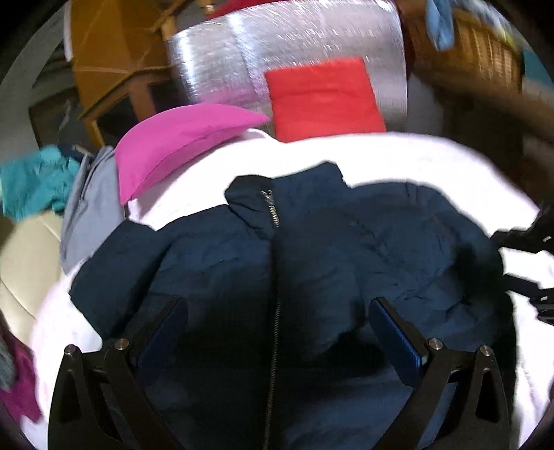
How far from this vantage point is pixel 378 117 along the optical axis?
2.034ft

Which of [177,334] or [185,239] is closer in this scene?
[177,334]

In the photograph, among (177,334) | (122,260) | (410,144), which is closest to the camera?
(177,334)

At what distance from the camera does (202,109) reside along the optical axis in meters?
0.444

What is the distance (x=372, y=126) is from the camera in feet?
2.026

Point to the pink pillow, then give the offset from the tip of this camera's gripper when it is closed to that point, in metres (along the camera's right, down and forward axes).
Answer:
[180,138], offset (-0.214, -0.250, 0.265)

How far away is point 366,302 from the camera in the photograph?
0.484ft

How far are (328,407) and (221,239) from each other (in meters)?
0.239

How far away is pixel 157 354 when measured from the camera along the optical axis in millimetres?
68

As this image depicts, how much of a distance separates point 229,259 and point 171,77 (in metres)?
0.920

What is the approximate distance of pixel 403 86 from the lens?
561mm

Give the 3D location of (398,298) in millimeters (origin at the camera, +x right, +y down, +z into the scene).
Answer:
(96, 50, 143)

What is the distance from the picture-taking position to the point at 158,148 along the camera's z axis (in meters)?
0.377

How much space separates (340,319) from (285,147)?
1.290ft

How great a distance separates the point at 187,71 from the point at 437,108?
110.6 cm

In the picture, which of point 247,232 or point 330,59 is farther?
point 330,59

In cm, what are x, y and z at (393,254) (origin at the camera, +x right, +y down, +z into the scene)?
(10.2, 1.7, 16.7)

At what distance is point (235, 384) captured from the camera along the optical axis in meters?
0.155
